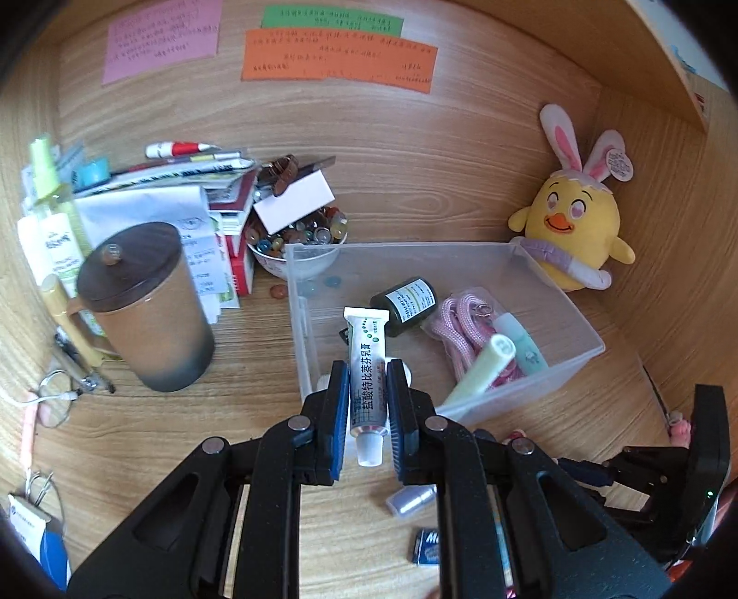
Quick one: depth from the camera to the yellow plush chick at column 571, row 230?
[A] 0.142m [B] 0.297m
[B]
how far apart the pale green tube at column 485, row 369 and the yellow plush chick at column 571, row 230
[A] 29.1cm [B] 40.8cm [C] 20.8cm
[A]
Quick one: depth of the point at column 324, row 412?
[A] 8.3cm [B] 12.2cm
[A]
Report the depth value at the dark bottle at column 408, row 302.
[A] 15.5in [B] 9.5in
[B]
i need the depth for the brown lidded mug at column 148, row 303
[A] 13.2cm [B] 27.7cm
[A]
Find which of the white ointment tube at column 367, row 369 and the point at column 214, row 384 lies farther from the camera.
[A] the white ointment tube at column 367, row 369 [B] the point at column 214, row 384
[B]
